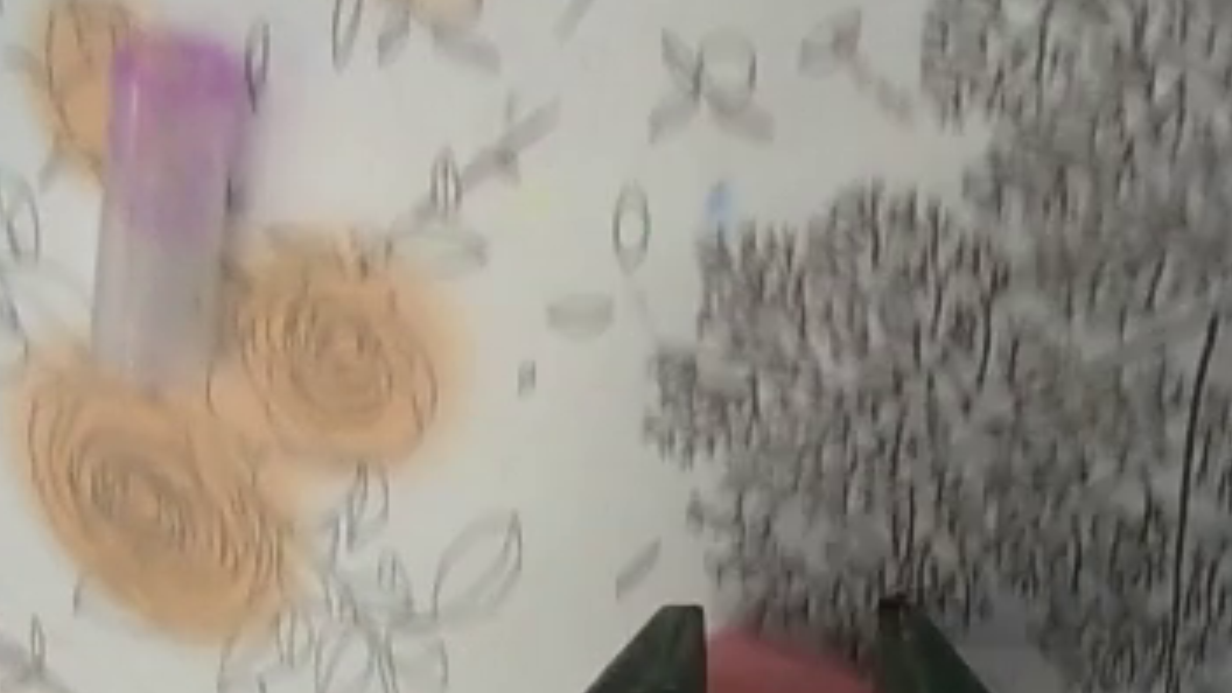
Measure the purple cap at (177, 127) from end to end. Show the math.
Physical size: about 2.3 cm
Edge pixels: (171, 242), (183, 36)
Size in pixels = sqrt((183 - 171)^2 + (242 - 36)^2) = 206 px
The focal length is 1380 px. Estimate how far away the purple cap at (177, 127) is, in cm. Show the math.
Depth = focal length * physical size / size in pixels = 1380 * 2.3 / 206 = 15.4 cm
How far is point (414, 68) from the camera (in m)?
0.14
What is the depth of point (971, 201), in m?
0.13
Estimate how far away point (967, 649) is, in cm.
15.3
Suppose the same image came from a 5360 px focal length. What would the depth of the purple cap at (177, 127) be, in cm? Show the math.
Depth = focal length * physical size / size in pixels = 5360 * 2.3 / 206 = 59.8 cm
